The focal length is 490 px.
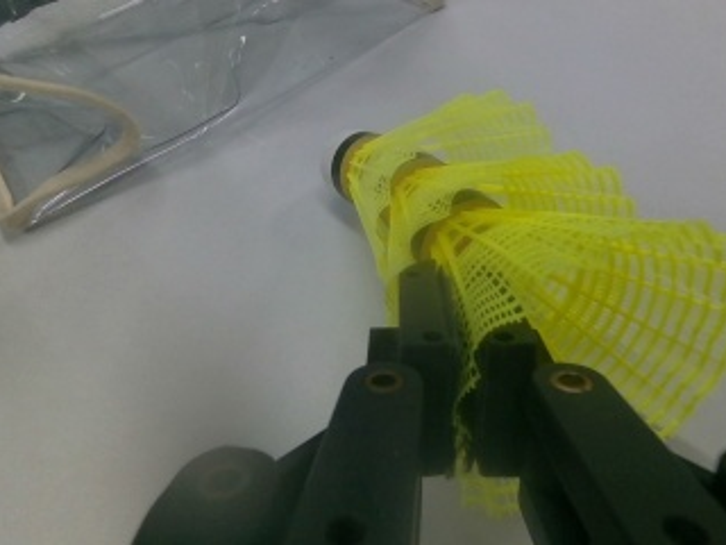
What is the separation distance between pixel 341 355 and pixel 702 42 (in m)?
0.208

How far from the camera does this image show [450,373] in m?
0.076

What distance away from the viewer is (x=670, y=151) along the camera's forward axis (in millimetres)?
172

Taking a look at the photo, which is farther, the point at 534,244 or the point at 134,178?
the point at 134,178

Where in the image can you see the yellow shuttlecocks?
(559, 262)

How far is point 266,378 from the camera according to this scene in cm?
15.4

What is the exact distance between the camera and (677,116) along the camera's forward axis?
18.1 cm

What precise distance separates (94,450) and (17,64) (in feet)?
1.015

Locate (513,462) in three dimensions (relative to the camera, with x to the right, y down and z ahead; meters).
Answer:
(0.024, 0.030, 0.075)

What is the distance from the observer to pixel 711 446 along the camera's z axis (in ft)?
0.366

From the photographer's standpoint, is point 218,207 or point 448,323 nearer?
point 448,323

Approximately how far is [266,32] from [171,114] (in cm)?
8.1

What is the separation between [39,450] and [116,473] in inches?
1.17

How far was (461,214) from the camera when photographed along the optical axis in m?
0.113

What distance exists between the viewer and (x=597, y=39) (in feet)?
0.729

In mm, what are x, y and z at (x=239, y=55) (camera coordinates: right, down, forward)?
(-69, -122, 282)

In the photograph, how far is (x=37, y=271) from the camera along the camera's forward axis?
208 mm

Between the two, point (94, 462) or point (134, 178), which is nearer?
point (94, 462)
